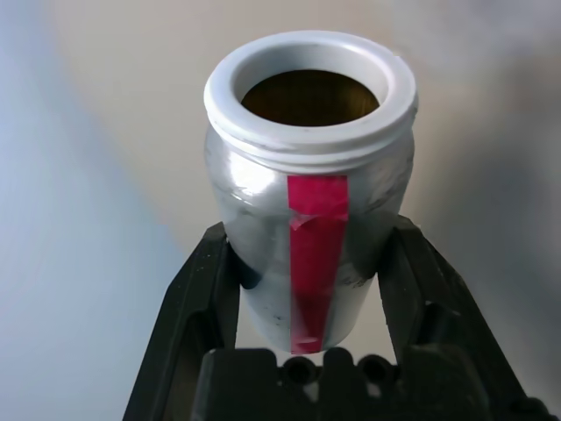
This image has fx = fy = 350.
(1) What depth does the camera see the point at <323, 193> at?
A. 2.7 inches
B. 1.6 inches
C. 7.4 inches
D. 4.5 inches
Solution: A.
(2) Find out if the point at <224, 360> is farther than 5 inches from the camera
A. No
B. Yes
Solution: A.
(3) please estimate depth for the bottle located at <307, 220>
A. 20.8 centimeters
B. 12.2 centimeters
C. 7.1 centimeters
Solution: C.
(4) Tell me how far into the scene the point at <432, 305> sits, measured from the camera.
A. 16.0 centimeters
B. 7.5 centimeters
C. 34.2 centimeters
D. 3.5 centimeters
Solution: B.
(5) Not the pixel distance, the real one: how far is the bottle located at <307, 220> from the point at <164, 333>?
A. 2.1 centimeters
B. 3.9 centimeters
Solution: B.
